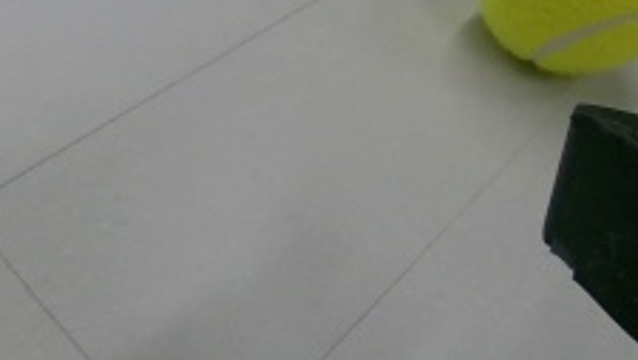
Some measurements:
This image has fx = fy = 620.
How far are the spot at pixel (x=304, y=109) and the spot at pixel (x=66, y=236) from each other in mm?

85

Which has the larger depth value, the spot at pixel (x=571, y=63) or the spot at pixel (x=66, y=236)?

spot at pixel (x=571, y=63)

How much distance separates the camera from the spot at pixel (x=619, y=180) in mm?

85

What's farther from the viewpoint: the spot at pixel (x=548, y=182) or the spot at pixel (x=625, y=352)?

spot at pixel (x=548, y=182)

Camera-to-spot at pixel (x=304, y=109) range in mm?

200

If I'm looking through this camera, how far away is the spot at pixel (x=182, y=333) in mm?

145

